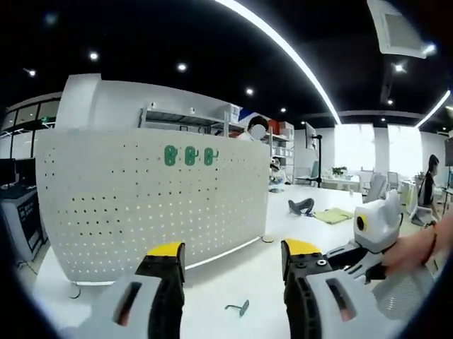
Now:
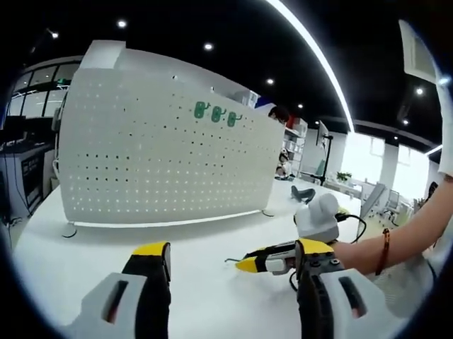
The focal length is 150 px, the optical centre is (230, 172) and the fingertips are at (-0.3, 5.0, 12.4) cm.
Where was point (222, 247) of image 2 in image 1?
[227, 289]
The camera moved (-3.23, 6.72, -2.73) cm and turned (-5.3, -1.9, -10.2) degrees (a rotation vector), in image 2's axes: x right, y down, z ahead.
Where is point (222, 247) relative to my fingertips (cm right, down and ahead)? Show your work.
Match in image 1: (227, 289)
Lens distortion: too large to triangulate
Depth ≈ 33.4 cm
Right of the camera ≈ -1.9 cm
Down from the camera ≈ 18.3 cm
From the fingertips = (right, down, depth) - fingertips = (-1.9, 18.3, 33.4) - (-0.3, 5.0, 12.4) = (-1.6, 13.3, 21.0) cm
Would the fingertips close on that exact spot? no
